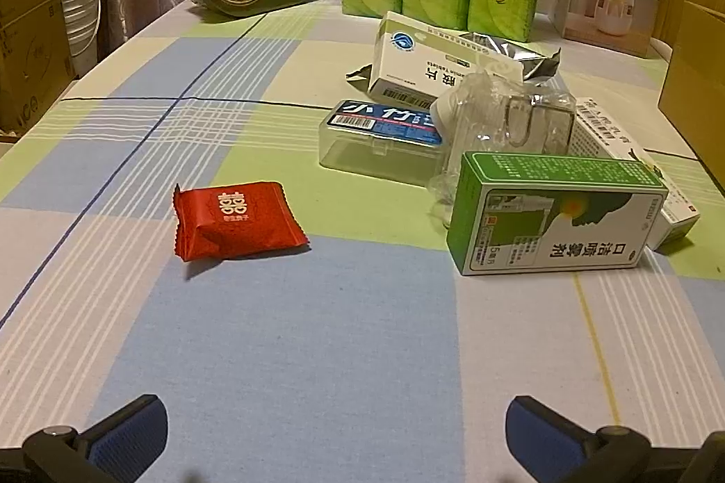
Prompt: Report the point-to-point distance between the white medicine box at (432, 62) and the checked tablecloth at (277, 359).
1: 12.1 cm 2: 25.1 cm
Response: 2

Prompt: What does the red snack packet measure across?
1: 1.9 cm 2: 17.2 cm 3: 8.2 cm 4: 3.9 cm
Response: 4

Prompt: Which has more distance from the camera: the checked tablecloth or the red snack packet?
1: the checked tablecloth 2: the red snack packet
Response: 2

Prompt: What's the span of the red snack packet along its longest direction?
1: 4.1 cm 2: 6.0 cm
Response: 2

